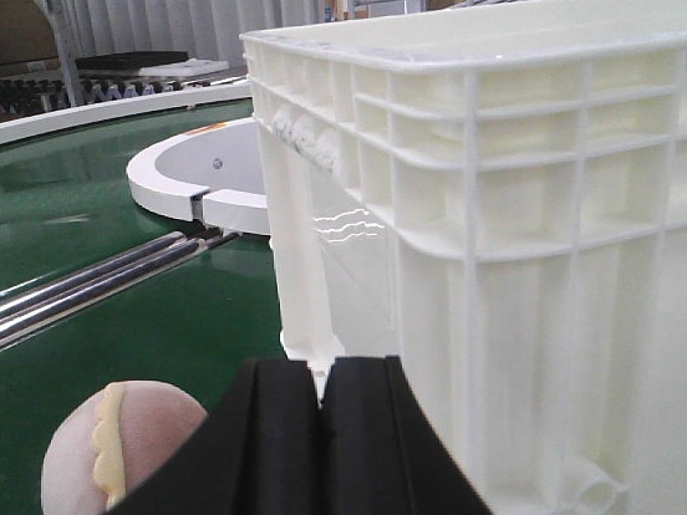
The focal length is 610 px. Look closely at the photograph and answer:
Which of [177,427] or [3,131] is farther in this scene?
[3,131]

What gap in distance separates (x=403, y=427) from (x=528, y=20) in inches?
16.22

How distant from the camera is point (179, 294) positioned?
561mm

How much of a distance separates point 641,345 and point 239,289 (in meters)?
0.42

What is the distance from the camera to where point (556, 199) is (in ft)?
0.52

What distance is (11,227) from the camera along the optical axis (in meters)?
0.78

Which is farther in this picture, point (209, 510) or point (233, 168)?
point (233, 168)

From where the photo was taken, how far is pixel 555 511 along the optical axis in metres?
0.19

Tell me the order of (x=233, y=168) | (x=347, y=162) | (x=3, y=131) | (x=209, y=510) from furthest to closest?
(x=3, y=131), (x=233, y=168), (x=347, y=162), (x=209, y=510)

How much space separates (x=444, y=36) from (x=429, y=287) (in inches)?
11.41

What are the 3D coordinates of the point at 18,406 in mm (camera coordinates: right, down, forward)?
(-222, 101, 416)

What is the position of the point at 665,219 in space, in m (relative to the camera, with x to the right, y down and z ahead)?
(0.089, -0.011, 0.174)

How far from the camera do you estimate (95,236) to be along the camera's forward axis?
718mm

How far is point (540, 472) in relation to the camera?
7.49 inches

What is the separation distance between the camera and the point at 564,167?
0.514 feet

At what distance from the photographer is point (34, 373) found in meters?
0.45

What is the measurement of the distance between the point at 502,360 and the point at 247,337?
1.075 ft

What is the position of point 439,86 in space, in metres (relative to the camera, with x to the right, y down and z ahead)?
(0.023, -0.042, 0.150)

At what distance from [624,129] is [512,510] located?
0.11 meters

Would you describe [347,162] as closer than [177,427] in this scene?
Yes

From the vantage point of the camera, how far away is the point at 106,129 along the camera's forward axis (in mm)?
1367

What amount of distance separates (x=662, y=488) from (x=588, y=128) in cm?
13.0

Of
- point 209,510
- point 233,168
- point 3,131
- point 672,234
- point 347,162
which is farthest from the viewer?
point 3,131
